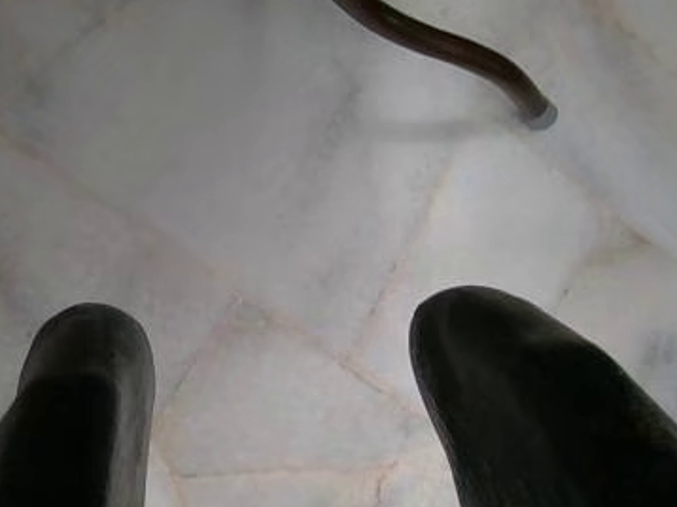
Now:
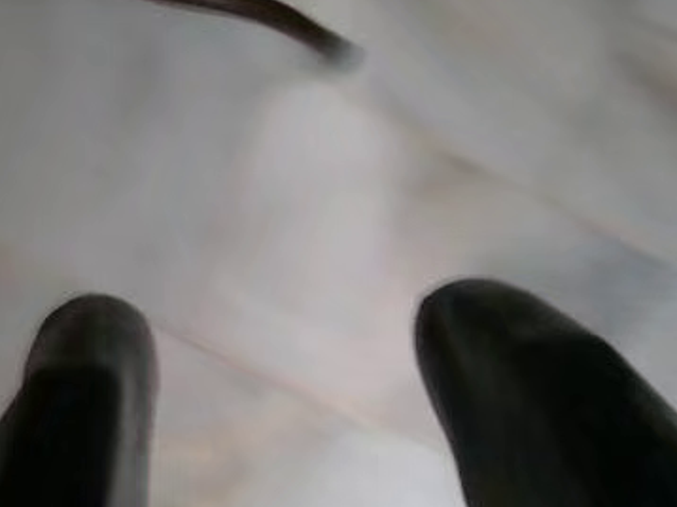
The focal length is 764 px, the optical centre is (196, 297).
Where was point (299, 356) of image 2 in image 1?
hidden
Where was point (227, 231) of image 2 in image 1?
[407, 271]
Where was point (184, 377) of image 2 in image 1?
[345, 406]
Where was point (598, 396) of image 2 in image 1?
on the gripper
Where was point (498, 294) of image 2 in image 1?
on the gripper
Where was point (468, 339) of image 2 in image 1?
on the gripper
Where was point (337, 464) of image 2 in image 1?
out of view
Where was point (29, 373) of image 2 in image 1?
on the gripper
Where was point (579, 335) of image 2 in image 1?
on the gripper
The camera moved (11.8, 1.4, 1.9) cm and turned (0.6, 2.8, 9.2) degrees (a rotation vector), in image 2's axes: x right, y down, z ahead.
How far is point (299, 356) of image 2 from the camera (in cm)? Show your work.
Same point in image 1: hidden, so can't triangulate
Estimated depth ≈ 64.7 cm
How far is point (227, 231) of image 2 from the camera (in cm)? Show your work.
Same point in image 1: (407, 271)
Lens distortion: small
With the camera's turn undone = (407, 271) rotated by (-0.6, -2.8, -9.2) degrees = (361, 249)
Shift in x = 361 - 227 = 134 px
Pixels from centre = 361 - 196 = 165 px
Depth = (focal length · move right - pixels from centre · move ahead) / shift = (764 · 11.8 - 165 · 1.9) / 134 = (9015.2 - 313.5) / 134 = 8701.7 / 134 = 64.9 cm
